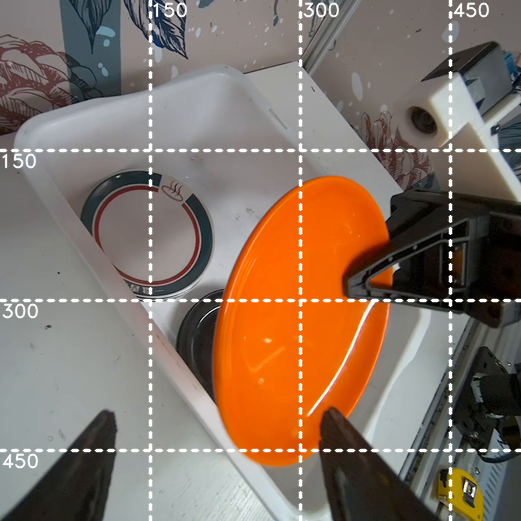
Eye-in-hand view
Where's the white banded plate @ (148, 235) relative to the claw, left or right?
Left.
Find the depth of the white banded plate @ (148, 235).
0.410 m.
